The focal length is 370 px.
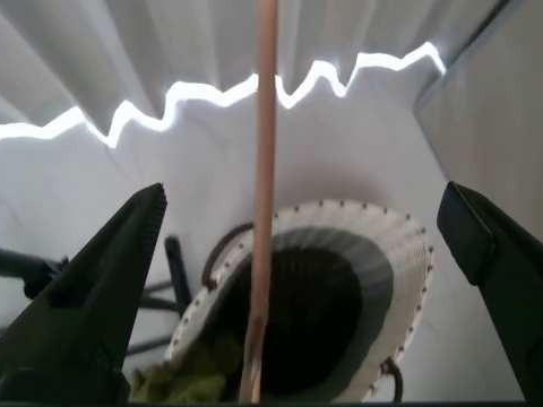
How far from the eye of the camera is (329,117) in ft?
4.006

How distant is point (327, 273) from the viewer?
97.7cm

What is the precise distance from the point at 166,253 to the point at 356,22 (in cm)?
83.8

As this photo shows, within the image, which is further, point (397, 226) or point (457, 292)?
point (457, 292)

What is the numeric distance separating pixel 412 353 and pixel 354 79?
0.888 metres

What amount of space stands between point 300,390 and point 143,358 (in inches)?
17.05

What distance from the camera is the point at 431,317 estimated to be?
3.422ft

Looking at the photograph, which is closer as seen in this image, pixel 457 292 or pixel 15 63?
pixel 15 63

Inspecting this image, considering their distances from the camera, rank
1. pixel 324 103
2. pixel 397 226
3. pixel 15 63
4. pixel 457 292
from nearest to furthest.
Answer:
pixel 397 226 → pixel 15 63 → pixel 457 292 → pixel 324 103

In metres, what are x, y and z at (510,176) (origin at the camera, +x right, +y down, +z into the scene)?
(0.638, -0.071, 0.959)

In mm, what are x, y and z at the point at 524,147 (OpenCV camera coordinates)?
(636, -141, 903)

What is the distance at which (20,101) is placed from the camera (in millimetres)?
1010

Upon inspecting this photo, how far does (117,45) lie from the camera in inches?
34.43

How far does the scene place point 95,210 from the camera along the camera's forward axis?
1093 mm

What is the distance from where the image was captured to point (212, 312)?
68.1 cm

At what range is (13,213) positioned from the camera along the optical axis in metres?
1.075

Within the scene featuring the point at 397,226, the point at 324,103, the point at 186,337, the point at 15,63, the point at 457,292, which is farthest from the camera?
the point at 324,103

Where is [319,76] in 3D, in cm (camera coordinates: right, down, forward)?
(16.3, -43.2, 123.8)

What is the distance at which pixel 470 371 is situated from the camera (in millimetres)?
1013

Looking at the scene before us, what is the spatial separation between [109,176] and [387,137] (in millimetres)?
899

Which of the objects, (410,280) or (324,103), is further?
(324,103)

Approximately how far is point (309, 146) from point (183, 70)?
448 millimetres

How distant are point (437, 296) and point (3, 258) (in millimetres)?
1064
